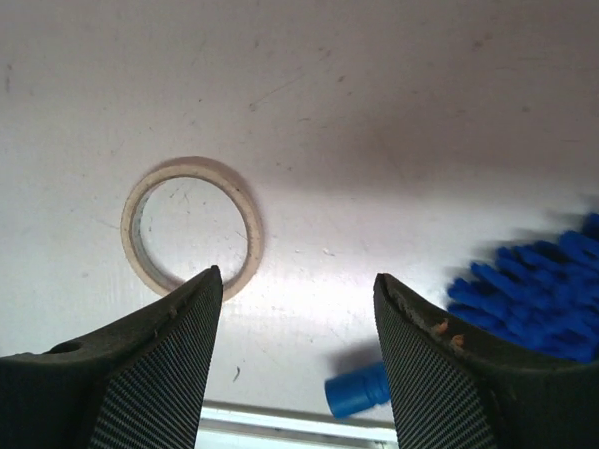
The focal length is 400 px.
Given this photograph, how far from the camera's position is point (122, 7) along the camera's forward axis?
0.788ft

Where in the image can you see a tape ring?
(192, 225)

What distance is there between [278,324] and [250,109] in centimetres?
13.9

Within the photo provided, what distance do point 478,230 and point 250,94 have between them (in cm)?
15.9

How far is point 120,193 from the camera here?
263 mm

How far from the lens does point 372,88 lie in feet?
0.751

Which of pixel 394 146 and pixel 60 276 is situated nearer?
pixel 394 146

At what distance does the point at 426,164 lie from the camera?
0.761 feet

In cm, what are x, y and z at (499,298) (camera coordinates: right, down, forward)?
(11.0, 4.1, 21.4)

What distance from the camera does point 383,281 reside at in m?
0.140

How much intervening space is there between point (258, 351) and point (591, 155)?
234mm

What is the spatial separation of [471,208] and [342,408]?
0.142 meters

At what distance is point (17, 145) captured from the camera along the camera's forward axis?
10.48 inches

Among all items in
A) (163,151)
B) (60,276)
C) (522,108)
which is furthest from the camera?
(60,276)

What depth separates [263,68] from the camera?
23.5 centimetres

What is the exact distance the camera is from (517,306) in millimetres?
207

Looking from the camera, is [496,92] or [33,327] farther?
[33,327]

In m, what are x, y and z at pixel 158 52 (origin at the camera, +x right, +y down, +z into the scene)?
(-0.086, -0.104, 0.242)
